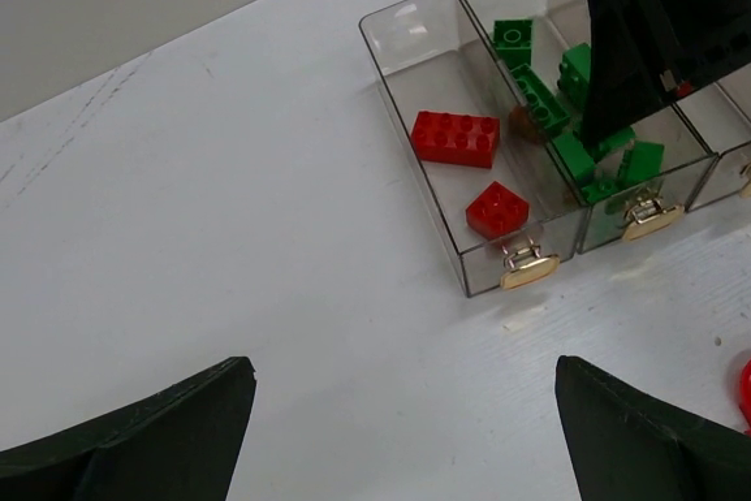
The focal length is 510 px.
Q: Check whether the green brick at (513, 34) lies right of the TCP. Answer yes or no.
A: Yes.
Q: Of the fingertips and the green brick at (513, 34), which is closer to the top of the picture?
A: The green brick at (513, 34).
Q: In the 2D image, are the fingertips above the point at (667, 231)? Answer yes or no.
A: No.
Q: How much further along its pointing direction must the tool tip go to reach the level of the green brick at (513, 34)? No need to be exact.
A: Around 34 centimetres.
